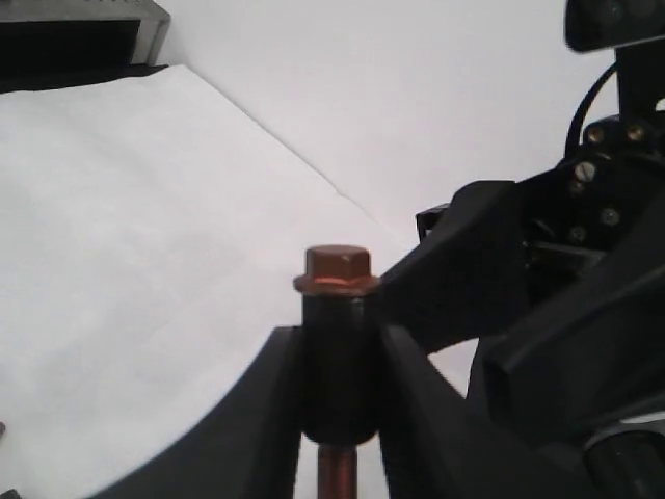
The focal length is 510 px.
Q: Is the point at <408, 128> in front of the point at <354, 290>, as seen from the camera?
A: No
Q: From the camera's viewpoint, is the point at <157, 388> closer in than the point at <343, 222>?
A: Yes
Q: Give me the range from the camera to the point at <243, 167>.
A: 27.4 inches
